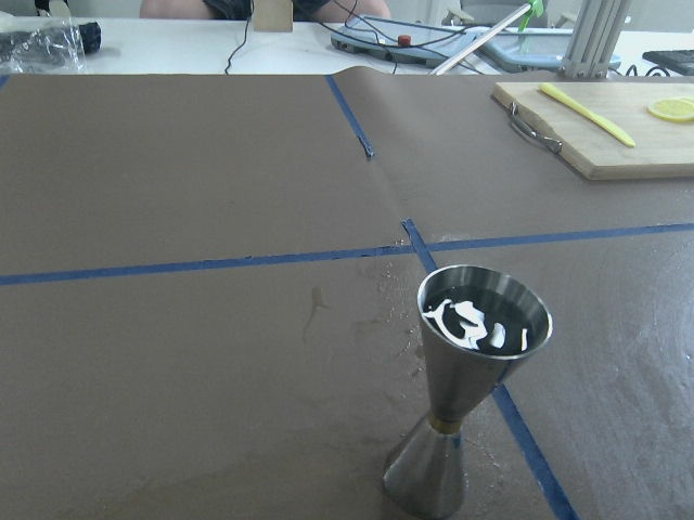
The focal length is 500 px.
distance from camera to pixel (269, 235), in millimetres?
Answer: 401 millimetres
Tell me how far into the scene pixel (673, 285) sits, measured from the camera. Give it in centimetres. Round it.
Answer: 39 centimetres
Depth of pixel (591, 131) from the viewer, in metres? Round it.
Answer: 0.57 metres
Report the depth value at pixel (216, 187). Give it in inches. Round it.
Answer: 18 inches
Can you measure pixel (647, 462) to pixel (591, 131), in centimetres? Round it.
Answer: 41 centimetres
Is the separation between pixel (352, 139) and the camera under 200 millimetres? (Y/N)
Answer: N
